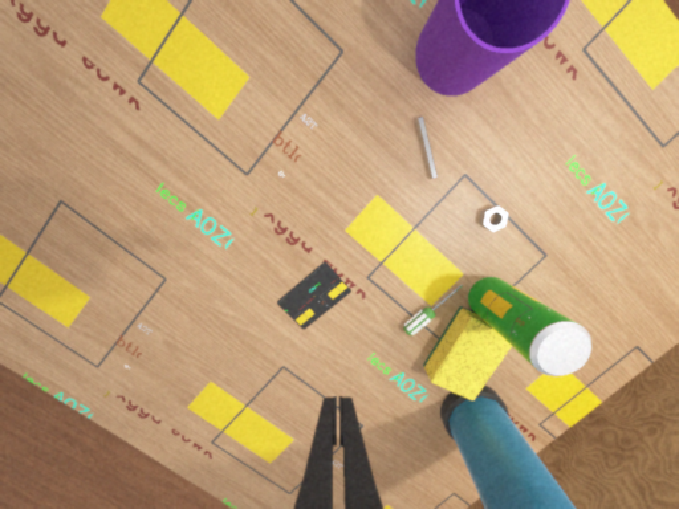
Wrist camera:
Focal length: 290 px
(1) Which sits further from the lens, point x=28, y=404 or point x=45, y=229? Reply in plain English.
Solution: point x=28, y=404
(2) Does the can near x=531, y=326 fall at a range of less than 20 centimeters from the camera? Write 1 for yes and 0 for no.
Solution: 0
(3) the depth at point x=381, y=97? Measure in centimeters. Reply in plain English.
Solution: 32.4 centimeters.
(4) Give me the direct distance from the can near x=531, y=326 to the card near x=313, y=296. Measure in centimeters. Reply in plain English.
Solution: ~23.8 centimeters
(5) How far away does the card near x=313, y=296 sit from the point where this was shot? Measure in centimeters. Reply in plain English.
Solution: 37.8 centimeters from the camera.
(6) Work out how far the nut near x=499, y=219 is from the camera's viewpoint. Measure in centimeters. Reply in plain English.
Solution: Its depth is about 34.9 centimeters.
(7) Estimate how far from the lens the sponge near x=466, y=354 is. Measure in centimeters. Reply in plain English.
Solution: It's 35.7 centimeters away.
